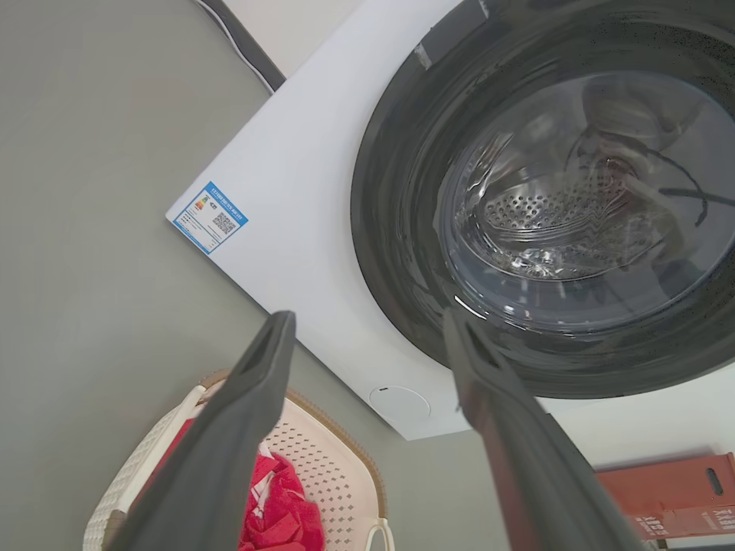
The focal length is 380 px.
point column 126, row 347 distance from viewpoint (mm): 432
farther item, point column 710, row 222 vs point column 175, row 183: point column 175, row 183
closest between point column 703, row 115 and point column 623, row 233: point column 703, row 115
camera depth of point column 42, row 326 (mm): 376
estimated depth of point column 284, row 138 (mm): 410
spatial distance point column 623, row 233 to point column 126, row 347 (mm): 584
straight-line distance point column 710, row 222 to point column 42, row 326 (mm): 681
